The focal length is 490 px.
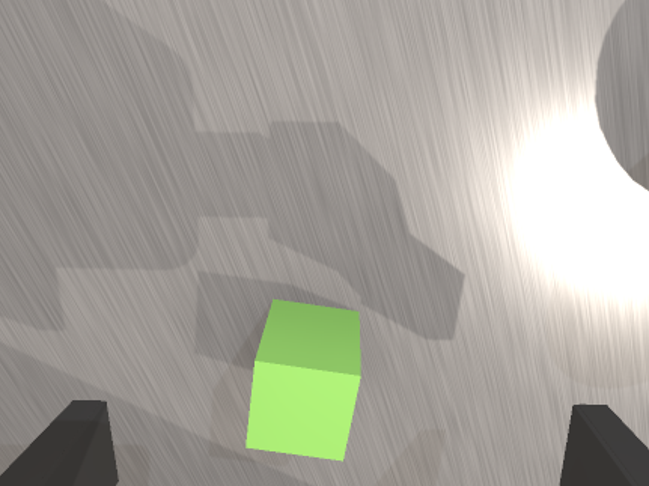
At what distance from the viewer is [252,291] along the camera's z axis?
13.9 centimetres

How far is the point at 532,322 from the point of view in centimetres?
13.8

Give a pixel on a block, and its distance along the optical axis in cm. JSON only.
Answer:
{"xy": [304, 381], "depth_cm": 11.5}

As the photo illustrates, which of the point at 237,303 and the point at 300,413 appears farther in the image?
the point at 237,303

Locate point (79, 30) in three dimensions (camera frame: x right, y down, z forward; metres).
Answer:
(-0.057, -0.049, 0.114)

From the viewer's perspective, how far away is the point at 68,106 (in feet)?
0.40

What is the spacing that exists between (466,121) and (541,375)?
0.264 ft

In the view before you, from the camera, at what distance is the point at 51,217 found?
0.13 m

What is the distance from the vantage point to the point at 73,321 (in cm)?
14.6

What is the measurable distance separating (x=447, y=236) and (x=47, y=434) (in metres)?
0.10

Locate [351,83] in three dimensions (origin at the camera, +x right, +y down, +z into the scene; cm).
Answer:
(0.6, -3.8, 11.5)

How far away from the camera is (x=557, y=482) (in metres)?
0.16

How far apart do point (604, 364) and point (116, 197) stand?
0.477 feet

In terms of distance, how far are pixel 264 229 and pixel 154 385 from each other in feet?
0.21

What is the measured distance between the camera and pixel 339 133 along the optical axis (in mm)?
120

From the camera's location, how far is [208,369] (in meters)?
0.15
